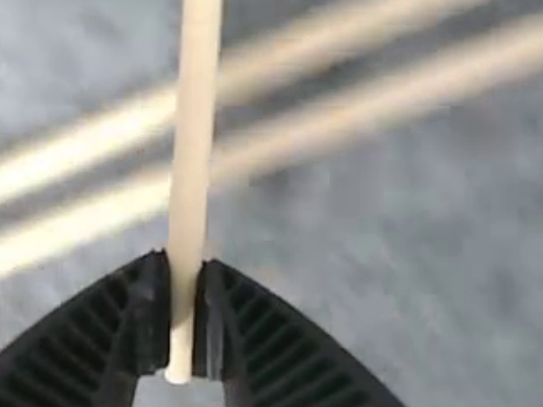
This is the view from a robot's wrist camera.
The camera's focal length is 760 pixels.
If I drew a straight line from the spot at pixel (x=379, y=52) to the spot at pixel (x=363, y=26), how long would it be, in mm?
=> 6 millimetres
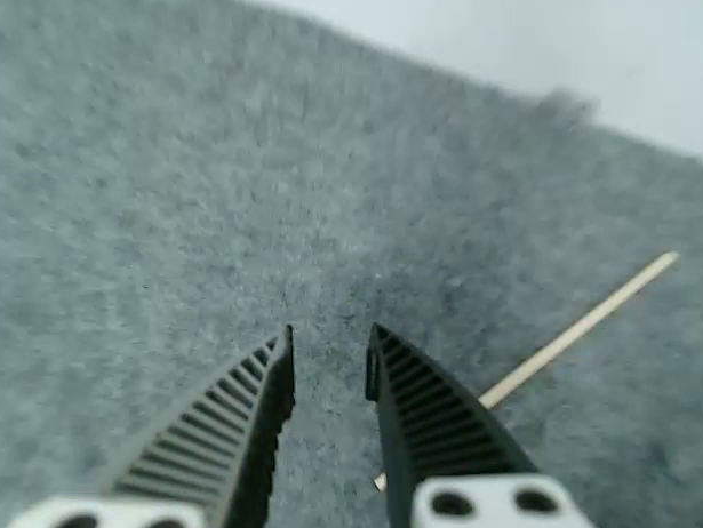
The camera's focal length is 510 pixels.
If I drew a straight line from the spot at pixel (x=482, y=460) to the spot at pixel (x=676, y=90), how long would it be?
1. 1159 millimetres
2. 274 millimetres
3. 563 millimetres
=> 2
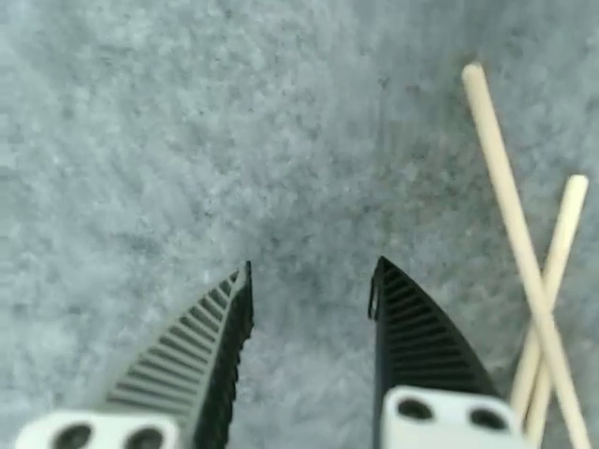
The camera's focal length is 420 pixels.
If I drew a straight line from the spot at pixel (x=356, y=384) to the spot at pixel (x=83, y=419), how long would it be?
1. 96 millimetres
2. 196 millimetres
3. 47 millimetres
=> 1
